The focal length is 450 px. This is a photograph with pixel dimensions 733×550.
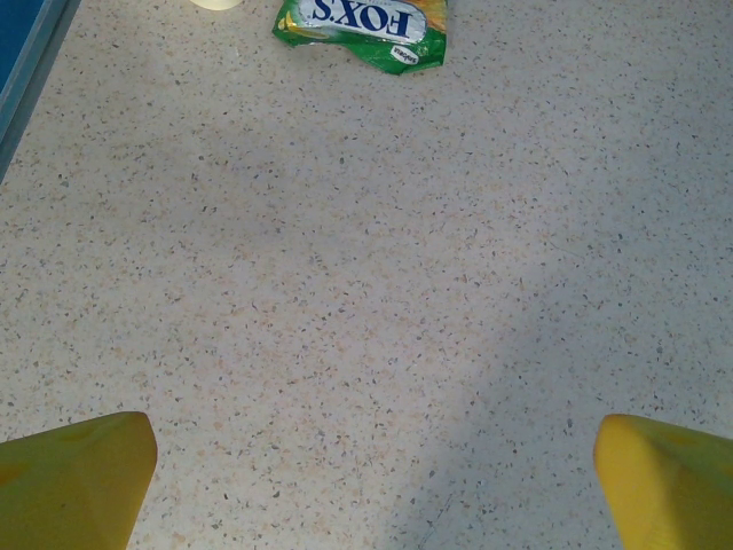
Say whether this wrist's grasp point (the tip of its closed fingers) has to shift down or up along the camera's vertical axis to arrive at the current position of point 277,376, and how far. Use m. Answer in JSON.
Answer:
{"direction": "down", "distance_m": 0.028}

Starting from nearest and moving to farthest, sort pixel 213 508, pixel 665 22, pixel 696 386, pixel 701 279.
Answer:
pixel 213 508
pixel 696 386
pixel 701 279
pixel 665 22

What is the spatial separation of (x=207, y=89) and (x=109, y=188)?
0.101 metres

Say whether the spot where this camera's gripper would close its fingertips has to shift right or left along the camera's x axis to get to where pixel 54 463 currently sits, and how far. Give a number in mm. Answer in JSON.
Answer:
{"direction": "left", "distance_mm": 50}

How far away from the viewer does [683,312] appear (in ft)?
1.023

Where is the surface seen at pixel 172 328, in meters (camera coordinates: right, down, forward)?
(-0.121, 0.034, 0.277)

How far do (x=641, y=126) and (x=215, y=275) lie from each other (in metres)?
0.348

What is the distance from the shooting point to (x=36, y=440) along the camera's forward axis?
0.076 m

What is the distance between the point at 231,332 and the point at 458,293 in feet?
0.491

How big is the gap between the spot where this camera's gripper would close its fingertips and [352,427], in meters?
0.186

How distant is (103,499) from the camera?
3.07 inches

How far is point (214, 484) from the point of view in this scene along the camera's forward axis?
253 mm

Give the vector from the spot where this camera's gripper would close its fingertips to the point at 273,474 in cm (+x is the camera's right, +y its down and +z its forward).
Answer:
(-5.5, 8.2, 16.5)

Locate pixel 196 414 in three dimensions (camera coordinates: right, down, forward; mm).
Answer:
(-101, 83, 263)

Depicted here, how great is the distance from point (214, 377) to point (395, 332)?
115 millimetres

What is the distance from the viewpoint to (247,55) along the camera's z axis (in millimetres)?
341

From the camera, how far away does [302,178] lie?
31.5 centimetres

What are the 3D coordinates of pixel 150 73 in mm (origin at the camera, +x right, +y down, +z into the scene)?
(-161, -149, 329)

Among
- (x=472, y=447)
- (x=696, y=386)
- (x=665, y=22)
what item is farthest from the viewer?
(x=665, y=22)

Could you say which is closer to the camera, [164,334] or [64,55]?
[164,334]

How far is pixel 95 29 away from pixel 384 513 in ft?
1.307

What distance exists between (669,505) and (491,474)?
0.216m

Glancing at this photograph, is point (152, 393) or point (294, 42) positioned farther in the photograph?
point (294, 42)

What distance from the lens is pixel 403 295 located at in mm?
297

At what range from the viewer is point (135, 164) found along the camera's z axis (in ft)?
1.005

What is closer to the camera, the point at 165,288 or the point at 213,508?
the point at 213,508

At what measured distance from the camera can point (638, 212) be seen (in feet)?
1.089
